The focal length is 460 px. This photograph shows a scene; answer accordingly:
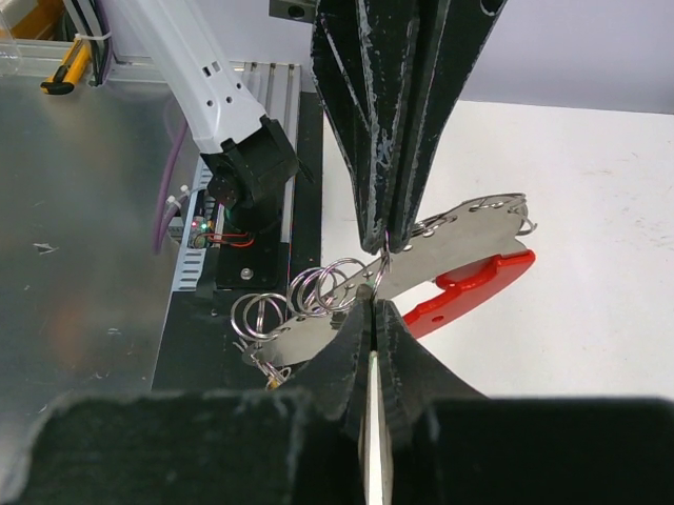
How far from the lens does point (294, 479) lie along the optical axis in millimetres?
32

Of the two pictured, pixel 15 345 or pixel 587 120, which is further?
pixel 587 120

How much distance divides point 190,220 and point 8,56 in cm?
42.4

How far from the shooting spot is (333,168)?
24.91 inches

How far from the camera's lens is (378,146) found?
133 mm

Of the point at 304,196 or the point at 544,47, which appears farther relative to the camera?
the point at 544,47

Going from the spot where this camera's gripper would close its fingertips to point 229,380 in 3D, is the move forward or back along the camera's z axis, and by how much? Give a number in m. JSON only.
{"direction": "forward", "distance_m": 0.322}

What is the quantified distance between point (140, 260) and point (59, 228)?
11.0 cm

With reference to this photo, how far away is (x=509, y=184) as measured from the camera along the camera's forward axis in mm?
627

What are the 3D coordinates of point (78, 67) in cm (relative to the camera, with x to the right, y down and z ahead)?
(-37.5, -27.0, 69.7)

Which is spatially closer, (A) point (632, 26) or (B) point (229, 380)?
(B) point (229, 380)

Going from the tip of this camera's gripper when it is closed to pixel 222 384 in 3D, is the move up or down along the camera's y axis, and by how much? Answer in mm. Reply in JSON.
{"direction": "down", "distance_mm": 114}

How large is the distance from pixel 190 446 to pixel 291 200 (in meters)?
0.577

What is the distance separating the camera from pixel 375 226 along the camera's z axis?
0.474 ft

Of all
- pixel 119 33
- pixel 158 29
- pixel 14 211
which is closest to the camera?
pixel 158 29

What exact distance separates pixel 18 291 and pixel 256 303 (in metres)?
0.254

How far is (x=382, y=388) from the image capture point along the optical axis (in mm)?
80

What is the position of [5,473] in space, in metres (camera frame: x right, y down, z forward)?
(-0.291, 0.196, 0.425)

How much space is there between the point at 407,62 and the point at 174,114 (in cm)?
62.4

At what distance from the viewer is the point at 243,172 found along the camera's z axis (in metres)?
0.463

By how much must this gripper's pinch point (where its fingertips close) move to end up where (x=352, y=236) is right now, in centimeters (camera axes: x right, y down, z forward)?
(0.8, -3.9, 42.3)

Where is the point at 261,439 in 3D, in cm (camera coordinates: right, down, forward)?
(-0.5, 1.3, 3.2)

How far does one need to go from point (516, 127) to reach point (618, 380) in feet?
1.321

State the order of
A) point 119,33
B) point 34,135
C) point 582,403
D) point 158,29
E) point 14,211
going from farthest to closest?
point 119,33 → point 34,135 → point 14,211 → point 158,29 → point 582,403

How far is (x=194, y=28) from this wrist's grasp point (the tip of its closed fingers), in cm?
36.6

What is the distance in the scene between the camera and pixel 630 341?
50.3 centimetres

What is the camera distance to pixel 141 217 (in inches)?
22.73
